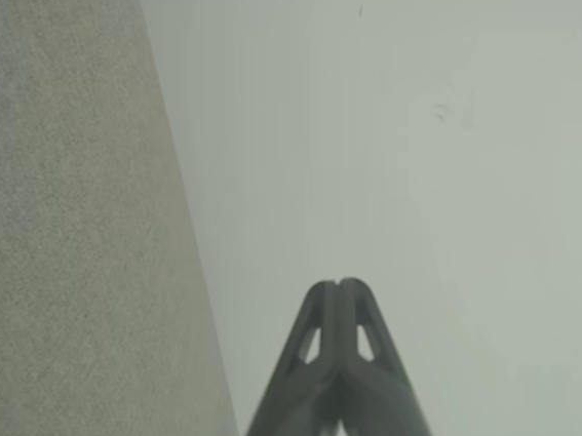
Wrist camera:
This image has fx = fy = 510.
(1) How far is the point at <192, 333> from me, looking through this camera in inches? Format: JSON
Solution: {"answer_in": 14.8}
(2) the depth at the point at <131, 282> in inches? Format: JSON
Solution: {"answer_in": 11.5}
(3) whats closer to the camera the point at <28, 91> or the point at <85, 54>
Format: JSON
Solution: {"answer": "point at <28, 91>"}
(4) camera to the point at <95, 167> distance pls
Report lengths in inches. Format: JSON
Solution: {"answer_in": 10.4}
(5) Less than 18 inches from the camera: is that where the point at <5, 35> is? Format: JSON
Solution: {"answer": true}
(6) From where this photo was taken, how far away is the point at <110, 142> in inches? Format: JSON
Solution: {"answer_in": 11.0}
